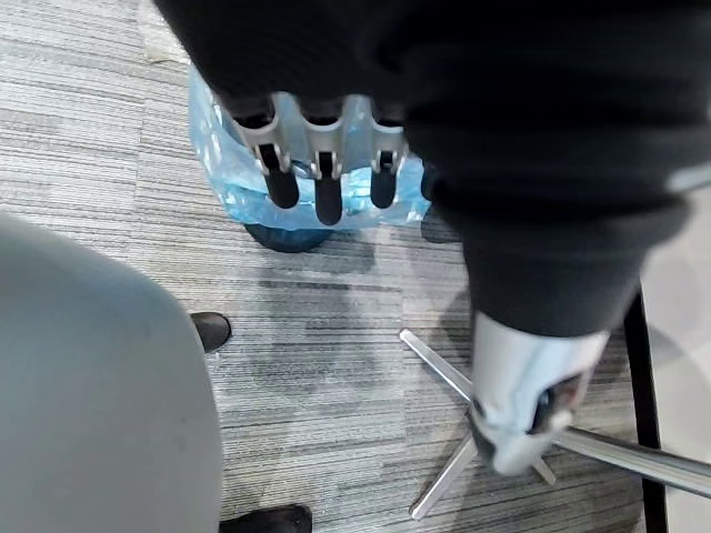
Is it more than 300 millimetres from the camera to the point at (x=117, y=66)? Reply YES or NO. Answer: YES
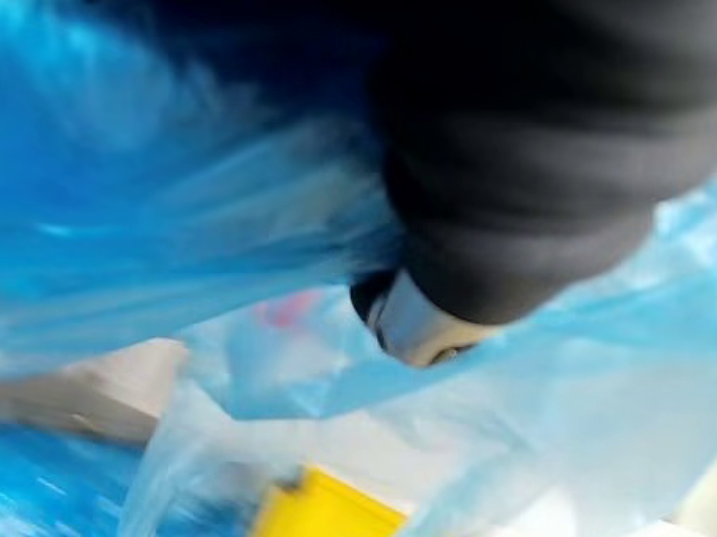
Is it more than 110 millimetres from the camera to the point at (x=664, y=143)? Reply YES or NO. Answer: NO
